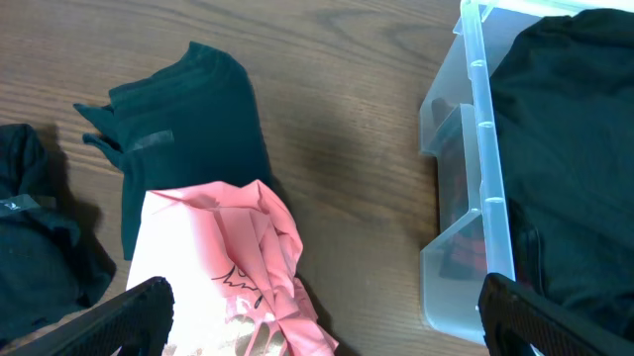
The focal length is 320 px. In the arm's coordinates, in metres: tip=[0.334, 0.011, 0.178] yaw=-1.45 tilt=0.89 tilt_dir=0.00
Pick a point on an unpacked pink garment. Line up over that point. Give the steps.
Unpacked pink garment: pixel (219, 242)
Where the gripper would land: (286, 311)
Offset right in the image ≈ -0.048 m
Offset up in the image ≈ 0.041 m
Image right, in the arm's axes = (cos(yaw), sin(yaw)) = (cos(-1.45), sin(-1.45)) = (0.121, -0.993)
Image up, in the arm's axes = (-sin(yaw), cos(yaw)) = (0.993, 0.121)
Move = offset right * image right + offset up * image up = -0.048 * (0.121, -0.993) + 0.041 * (0.993, 0.121) = (0.035, 0.053) m
New position = tip + move = (0.334, 0.011) + (0.035, 0.053) = (0.369, 0.064) m
Distance to move = sqrt(0.035^2 + 0.053^2) = 0.064 m
Lined up already (within 0.02 m)? 0.064 >= 0.02, so no
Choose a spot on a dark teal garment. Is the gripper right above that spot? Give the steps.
Dark teal garment: pixel (176, 123)
Where the gripper would land: (286, 311)
Offset right in the image ≈ -0.104 m
Offset up in the image ≈ 0.154 m
Image right, in the arm's axes = (cos(yaw), sin(yaw)) = (cos(-1.45), sin(-1.45)) = (0.121, -0.993)
Image up, in the arm's axes = (-sin(yaw), cos(yaw)) = (0.993, 0.121)
Move = offset right * image right + offset up * image up = -0.104 * (0.121, -0.993) + 0.154 * (0.993, 0.121) = (0.140, 0.122) m
New position = tip + move = (0.334, 0.011) + (0.140, 0.122) = (0.474, 0.133) m
Distance to move = sqrt(0.140^2 + 0.122^2) = 0.186 m
Lined up (within 0.02 m)? 0.186 >= 0.02, so no
